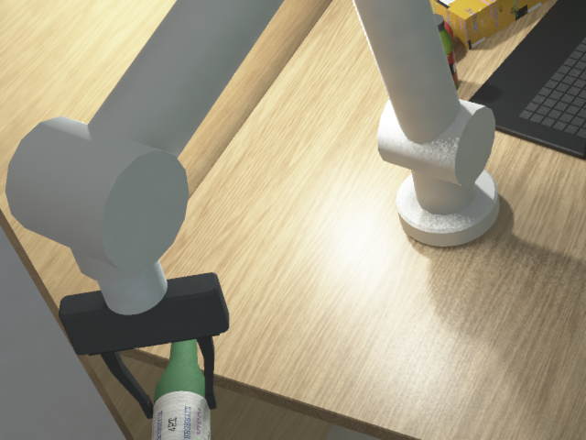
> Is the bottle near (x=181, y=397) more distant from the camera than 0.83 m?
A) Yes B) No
A
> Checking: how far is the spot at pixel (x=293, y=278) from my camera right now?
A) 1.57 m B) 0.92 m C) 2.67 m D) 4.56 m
A
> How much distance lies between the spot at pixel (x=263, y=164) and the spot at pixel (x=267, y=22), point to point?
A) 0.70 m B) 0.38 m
A
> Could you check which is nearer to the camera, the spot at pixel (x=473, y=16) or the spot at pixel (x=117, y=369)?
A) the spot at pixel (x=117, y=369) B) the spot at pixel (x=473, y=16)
A
